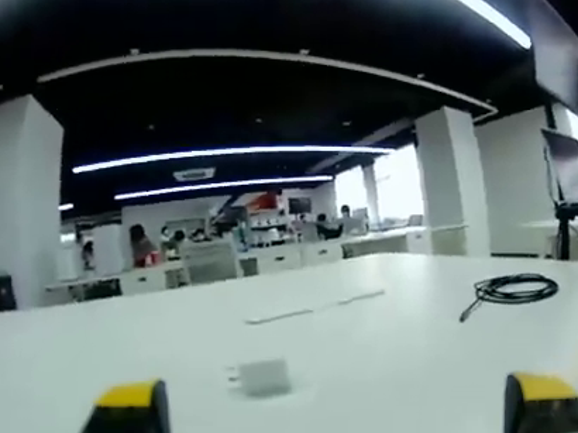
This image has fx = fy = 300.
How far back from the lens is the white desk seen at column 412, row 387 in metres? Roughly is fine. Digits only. 0.2
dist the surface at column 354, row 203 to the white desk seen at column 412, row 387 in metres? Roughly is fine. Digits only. 5.7
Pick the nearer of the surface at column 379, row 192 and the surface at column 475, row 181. surface at column 475, row 181
